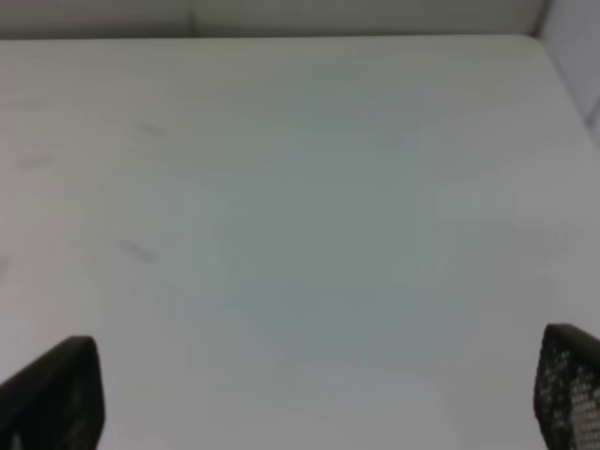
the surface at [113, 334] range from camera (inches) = 16.3
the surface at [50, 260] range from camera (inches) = 17.9
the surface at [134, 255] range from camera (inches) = 18.1
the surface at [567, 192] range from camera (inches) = 20.5
